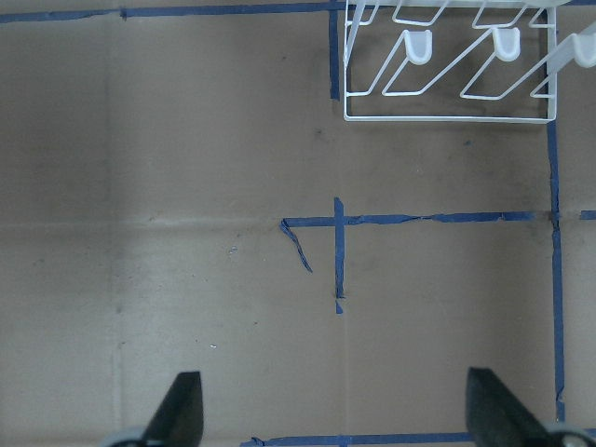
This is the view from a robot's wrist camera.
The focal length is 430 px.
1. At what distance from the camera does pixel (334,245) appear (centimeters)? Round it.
48cm
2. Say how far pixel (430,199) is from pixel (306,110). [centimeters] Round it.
17cm
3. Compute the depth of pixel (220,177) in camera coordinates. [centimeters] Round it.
48cm
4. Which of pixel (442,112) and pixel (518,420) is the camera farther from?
Pixel (442,112)
